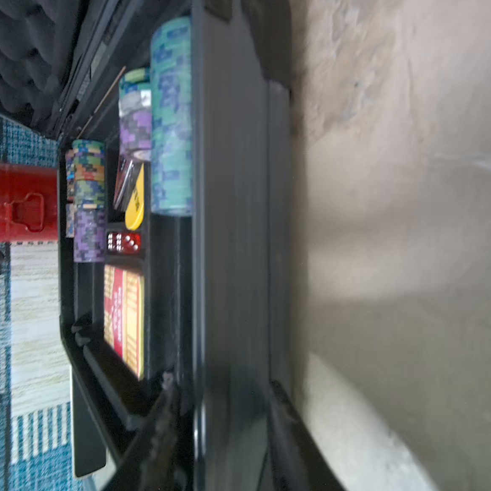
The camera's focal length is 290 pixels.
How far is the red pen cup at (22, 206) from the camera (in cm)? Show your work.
Actual size ≈ 8.6 cm
Edges: (22, 165), (23, 242)
Apparent size = sqrt((23 - 22)^2 + (242 - 165)^2) = 77 px
Distance = focal length * actual size / apparent size = 290 * 8.6 / 77 = 32.4 cm
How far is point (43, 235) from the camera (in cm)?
34.5
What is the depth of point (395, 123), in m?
0.09
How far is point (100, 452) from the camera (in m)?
0.36
